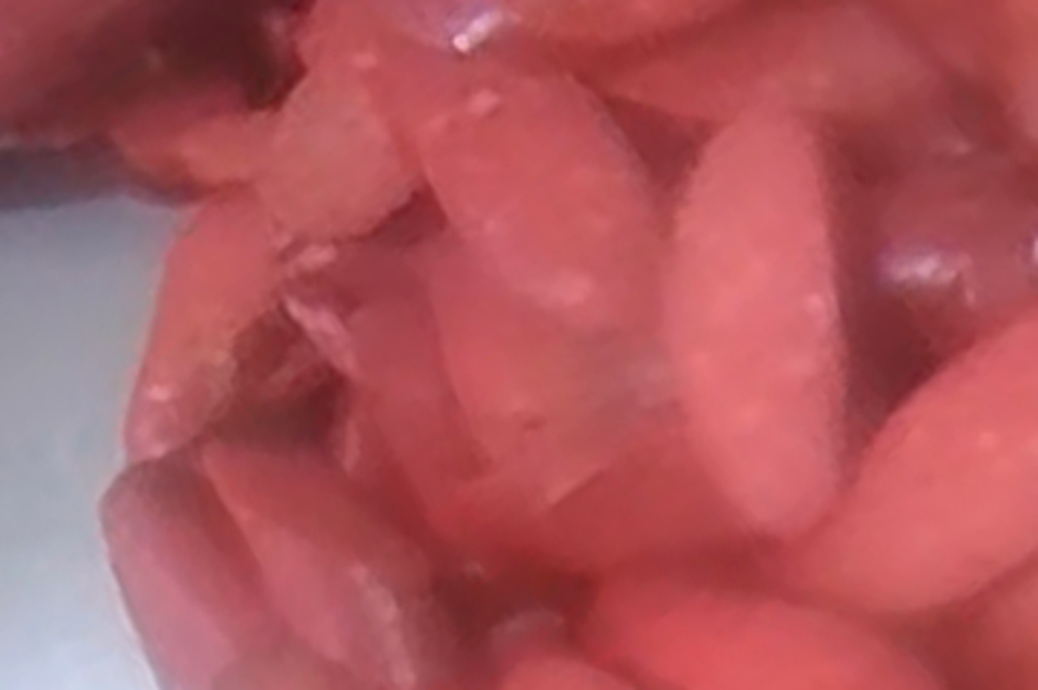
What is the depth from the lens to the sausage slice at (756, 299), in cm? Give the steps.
Edge pixels: (745, 114), (782, 537)
Physical size across the line of sight ≈ 8.8 cm
Apparent size = √((782 − 745)² + (537 − 114)²) = 425 px
Focal length ≈ 2090 px
Distance = focal length × physical size ÷ apparent size = 2090 × 8.8 ÷ 425 = 43.3 cm
